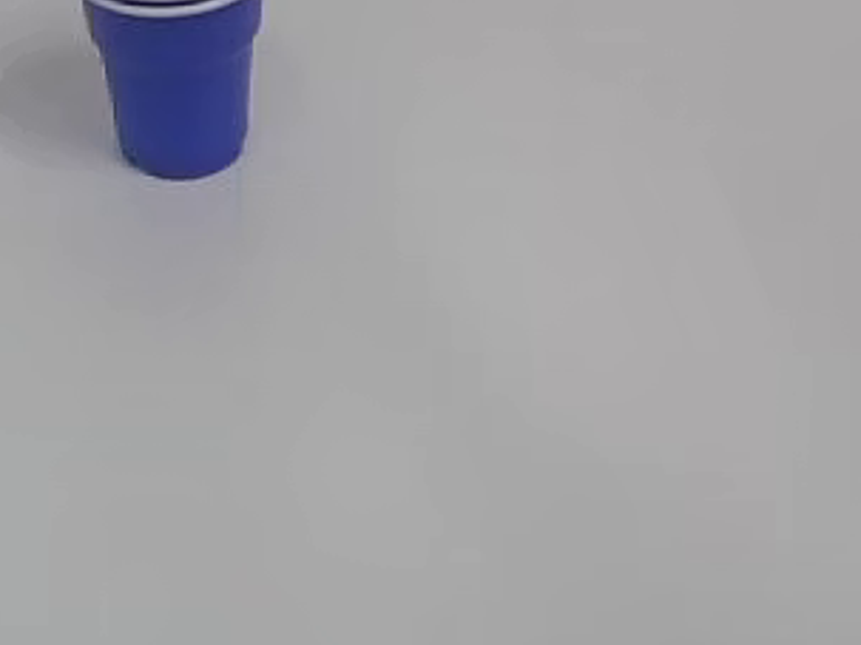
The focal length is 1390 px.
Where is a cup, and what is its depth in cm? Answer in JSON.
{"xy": [171, 29], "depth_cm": 46.9}
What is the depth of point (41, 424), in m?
0.453
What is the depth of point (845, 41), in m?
0.565
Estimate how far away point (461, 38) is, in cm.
57.6
